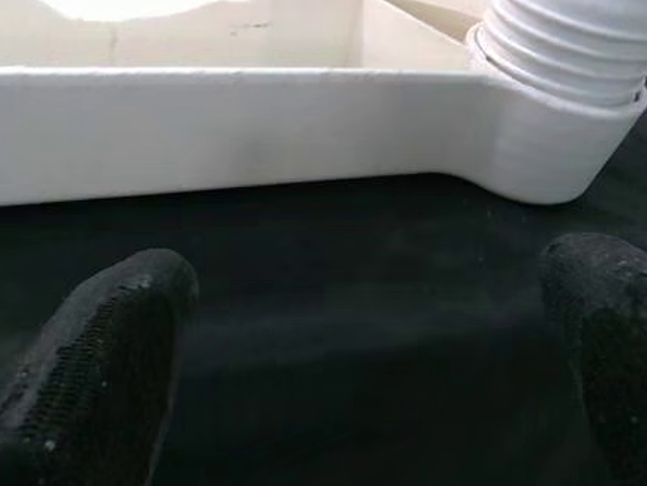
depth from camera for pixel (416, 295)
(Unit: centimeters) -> 17.1 cm
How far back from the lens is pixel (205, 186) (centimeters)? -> 17.2 cm
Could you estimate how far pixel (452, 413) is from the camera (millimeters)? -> 168 mm
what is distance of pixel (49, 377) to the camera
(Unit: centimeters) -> 6.5 cm
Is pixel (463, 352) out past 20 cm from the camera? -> No
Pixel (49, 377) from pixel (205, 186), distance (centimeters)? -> 11.2 cm
